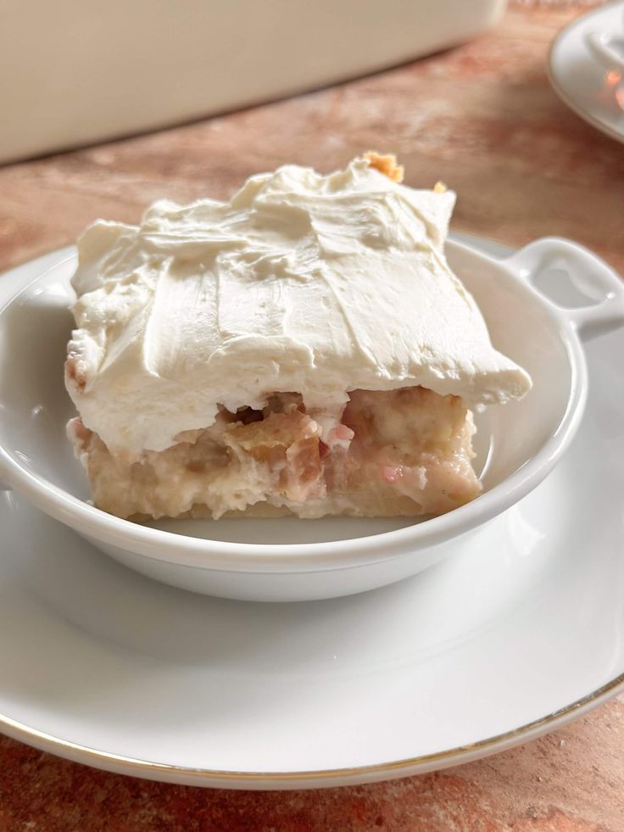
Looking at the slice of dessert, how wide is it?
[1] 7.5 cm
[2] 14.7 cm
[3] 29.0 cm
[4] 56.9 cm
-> [1] 7.5 cm
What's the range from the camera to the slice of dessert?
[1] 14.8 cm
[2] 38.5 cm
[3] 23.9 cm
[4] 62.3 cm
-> [3] 23.9 cm
